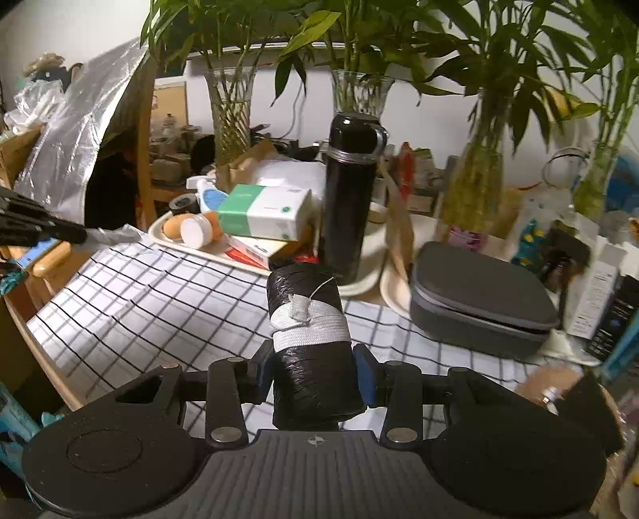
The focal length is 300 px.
Horizontally in the photo, is the path from the black flask to the box @ (256, 211) to the right or to the left? Return JSON.
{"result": "left"}
is the black bag roll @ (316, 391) farther from the camera than the black flask or closer? one word please
Return JSON.
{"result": "closer"}
Against the box @ (256, 211), is the black bag roll nearer to or farther from the camera? Reply closer or farther. Return JSON.
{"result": "closer"}
which way does the black flask move in the image to get to the black bag roll, up or down? Return JSON.
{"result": "down"}
